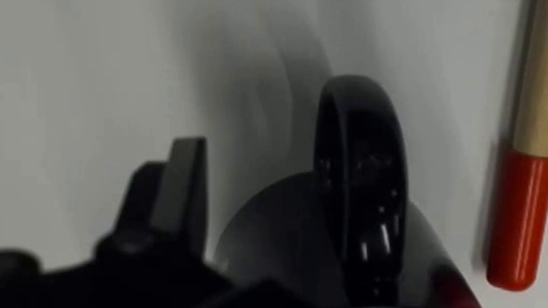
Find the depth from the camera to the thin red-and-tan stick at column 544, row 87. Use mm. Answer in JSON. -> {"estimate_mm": 263}
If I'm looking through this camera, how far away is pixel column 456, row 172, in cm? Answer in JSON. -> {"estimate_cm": 28.6}
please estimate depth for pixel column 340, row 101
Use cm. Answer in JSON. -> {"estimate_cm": 20.9}
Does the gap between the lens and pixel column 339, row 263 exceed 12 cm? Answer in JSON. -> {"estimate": true}
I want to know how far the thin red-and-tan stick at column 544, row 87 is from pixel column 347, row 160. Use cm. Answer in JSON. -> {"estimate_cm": 10.4}
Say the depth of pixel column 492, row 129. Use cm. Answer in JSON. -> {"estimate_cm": 28.1}
